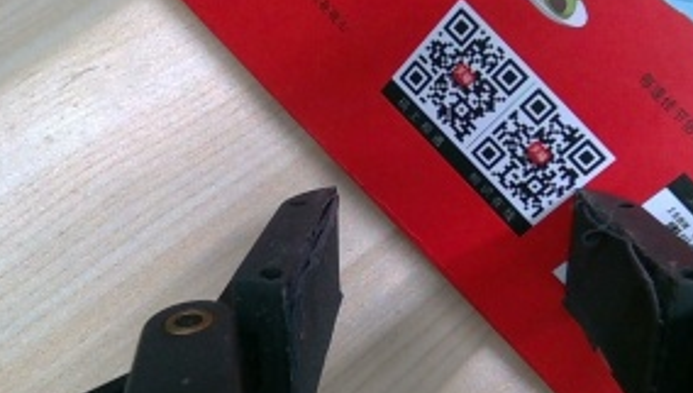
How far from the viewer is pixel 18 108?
0.127 m

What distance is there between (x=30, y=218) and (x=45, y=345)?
0.027m

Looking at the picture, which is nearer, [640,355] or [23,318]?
[640,355]

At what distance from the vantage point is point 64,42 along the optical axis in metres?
0.131

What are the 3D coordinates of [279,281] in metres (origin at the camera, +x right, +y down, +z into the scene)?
(-0.009, 0.011, 0.071)

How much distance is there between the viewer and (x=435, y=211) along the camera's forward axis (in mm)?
109

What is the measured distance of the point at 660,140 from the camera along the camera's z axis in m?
0.086

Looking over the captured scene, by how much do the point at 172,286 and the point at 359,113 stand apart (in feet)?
0.182

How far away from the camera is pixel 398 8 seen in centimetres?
9.8

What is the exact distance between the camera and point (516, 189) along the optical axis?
97 millimetres

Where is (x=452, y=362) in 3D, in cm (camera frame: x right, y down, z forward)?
(2.4, 3.8, 11.8)

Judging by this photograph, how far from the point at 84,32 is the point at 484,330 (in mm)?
117

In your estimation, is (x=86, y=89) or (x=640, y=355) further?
(x=86, y=89)

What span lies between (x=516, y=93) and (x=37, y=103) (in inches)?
4.14

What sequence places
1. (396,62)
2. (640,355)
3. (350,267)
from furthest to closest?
(350,267) → (396,62) → (640,355)

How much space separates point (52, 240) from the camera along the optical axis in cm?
12.0

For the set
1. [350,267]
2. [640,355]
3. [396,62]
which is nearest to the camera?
[640,355]

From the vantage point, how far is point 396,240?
4.88 inches

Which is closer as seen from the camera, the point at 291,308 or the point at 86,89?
the point at 291,308

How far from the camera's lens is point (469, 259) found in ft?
0.387

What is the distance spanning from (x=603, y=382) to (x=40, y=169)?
12.7 cm

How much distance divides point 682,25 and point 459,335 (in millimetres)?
77

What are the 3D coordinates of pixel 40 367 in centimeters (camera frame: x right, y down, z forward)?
(-6.2, 3.5, 11.4)
